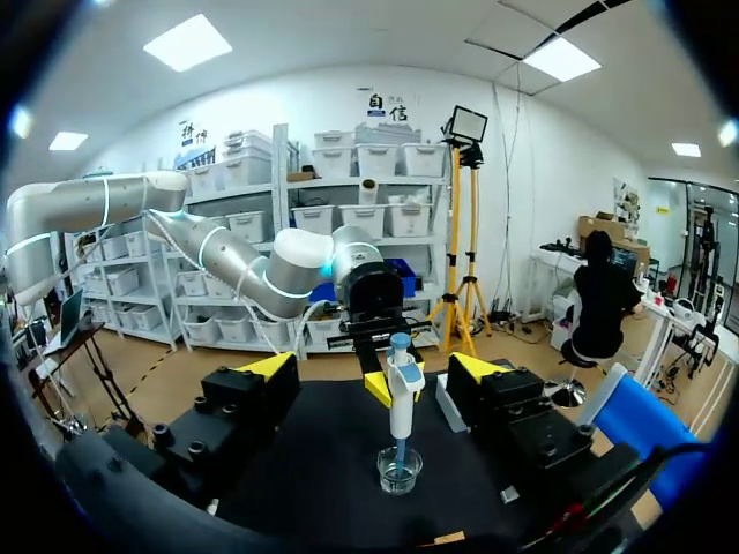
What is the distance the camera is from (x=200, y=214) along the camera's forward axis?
190.2 centimetres

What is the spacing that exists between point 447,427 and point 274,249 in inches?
18.92

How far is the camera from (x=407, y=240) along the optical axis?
1641 mm

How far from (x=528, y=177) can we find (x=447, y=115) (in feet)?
3.57

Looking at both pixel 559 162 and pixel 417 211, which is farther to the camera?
pixel 559 162

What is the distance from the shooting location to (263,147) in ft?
5.08

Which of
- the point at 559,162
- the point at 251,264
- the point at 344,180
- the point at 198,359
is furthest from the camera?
the point at 559,162

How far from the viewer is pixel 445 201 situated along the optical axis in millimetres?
2005

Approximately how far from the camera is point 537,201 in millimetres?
2178

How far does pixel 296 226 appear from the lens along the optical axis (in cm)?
164.0

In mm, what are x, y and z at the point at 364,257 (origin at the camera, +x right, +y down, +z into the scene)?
(-16, -19, 394)

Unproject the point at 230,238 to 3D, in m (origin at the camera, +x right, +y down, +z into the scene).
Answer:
(-0.286, -0.062, 0.423)

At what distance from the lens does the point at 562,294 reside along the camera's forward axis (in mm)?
2311

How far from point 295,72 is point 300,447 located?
2.66m

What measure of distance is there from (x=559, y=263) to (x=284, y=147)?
2342 millimetres

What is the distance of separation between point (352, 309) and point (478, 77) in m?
2.77

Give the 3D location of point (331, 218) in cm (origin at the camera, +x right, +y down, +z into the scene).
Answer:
(-28.6, -34.6, 161.7)

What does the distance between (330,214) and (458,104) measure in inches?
66.52

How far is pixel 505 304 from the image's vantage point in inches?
95.66

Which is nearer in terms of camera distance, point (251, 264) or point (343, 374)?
point (251, 264)

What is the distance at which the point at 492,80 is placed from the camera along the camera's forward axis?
1.76 metres

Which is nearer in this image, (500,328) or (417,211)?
(417,211)

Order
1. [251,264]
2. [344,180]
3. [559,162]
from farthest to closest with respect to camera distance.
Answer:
[559,162] → [344,180] → [251,264]
